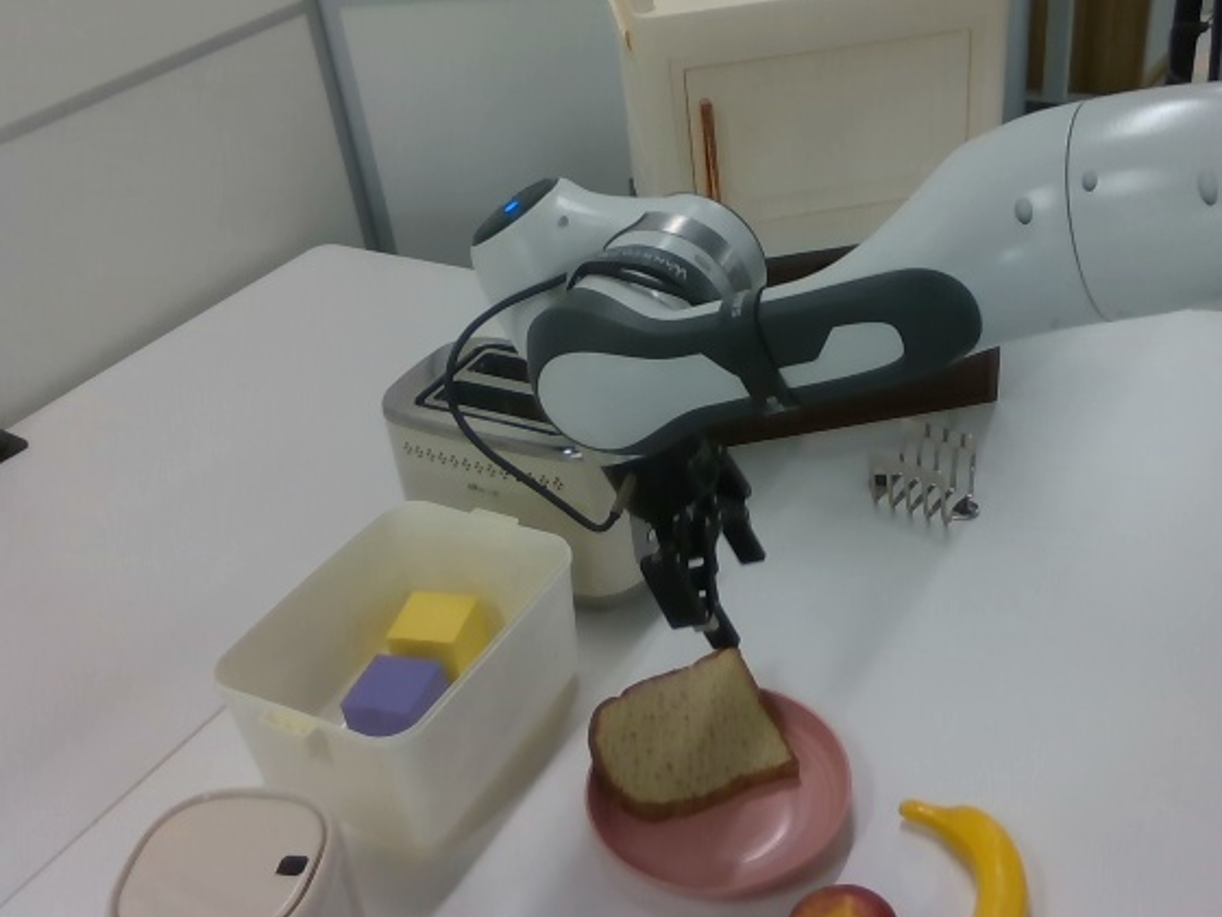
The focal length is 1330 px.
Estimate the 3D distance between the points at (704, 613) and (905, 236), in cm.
35.0
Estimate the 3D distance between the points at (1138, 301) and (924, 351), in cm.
10.2
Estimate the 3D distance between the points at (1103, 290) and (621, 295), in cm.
25.0
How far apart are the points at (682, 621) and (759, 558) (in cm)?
12.6
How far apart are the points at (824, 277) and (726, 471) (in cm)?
34.9
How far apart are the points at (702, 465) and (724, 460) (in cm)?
8.7
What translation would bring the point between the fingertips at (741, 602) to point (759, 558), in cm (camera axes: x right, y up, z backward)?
1.4, 2.9, -3.0
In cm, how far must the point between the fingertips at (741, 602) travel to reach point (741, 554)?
4.5
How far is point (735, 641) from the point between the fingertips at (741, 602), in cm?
5.1
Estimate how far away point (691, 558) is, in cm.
92.5
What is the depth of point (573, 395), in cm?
71.1
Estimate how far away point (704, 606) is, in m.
0.902
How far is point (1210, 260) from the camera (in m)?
0.596
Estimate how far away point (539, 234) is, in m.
0.792
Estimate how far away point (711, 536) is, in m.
0.920
